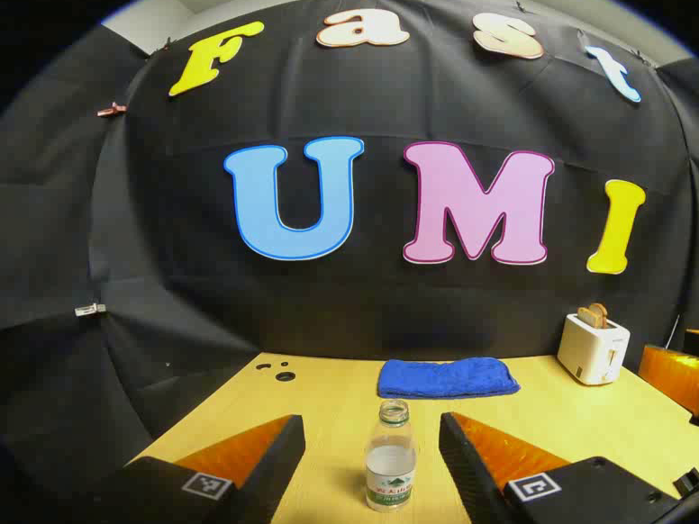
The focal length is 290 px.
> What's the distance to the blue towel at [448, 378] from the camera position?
~0.613 metres
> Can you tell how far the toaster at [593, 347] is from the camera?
~0.485 metres
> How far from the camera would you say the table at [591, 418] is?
~0.353 metres
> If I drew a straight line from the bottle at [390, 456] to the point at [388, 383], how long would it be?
~0.401 metres
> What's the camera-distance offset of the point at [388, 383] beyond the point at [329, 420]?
~0.117 metres
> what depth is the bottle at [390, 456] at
~0.231 metres
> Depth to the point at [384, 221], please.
~0.631 metres
